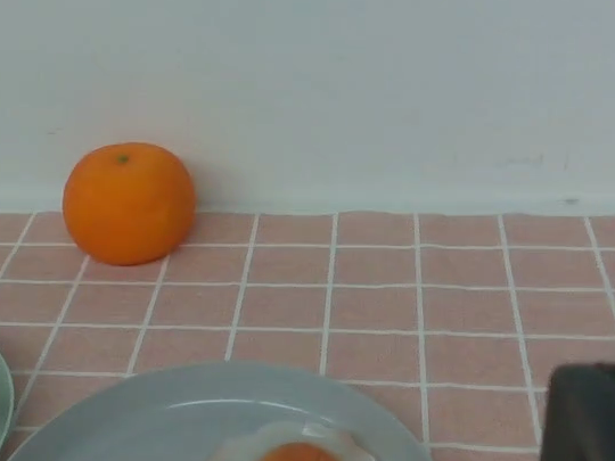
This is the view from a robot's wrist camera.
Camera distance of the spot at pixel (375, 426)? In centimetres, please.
45.6 cm
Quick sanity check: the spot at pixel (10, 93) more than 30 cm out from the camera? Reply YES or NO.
YES
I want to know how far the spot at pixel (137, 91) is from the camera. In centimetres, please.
60.7 cm
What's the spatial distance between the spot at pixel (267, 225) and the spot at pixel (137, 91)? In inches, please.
4.4 in
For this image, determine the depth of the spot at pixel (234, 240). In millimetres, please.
615 mm
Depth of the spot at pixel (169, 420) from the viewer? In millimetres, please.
474 mm
